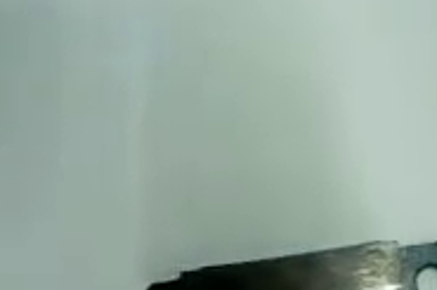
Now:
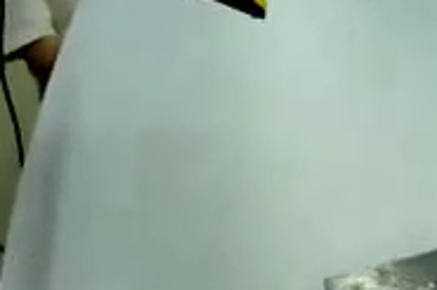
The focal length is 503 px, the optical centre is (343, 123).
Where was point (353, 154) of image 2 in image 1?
[283, 52]
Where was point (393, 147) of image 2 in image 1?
[338, 47]
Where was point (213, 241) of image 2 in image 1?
[96, 166]
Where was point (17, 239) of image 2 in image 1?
out of view
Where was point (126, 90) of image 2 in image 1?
out of view
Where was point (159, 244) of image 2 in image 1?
[40, 163]
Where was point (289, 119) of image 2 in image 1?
out of view
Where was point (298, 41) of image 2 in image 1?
out of view
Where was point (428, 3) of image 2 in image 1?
out of view
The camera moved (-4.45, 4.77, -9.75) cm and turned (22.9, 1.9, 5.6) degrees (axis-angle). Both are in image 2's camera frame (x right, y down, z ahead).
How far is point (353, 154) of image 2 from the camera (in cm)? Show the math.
Match in image 1: (283, 52)
Lens distortion: small
With the camera's turn undone = (283, 52) rotated by (-22.9, -1.9, -5.6) degrees = (267, 264)
Parallax in y = 264 - 154 = 110 px
Pixels from centre = 264 - 123 = 141 px
Depth = (focal length · move down - pixels from centre · move ahead) / parallax = (503 · 4.77 - 141 · (-9.75)) / 110 = (2399.31 - (-1374.75)) / 110 = 3774.06 / 110 = 34.3 cm
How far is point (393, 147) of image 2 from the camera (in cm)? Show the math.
Match in image 1: (338, 47)
Lens distortion: small
With the camera's turn undone = (338, 47) rotated by (-22.9, -1.9, -5.6) degrees = (323, 253)
Parallax in y = 253 - 147 = 106 px
Pixels from centre = 253 - 123 = 130 px
Depth = (focal length · move down - pixels from centre · move ahead) / parallax = (503 · 4.77 - 130 · (-9.75)) / 106 = (2399.31 - (-1267.5)) / 106 = 3666.81 / 106 = 34.6 cm
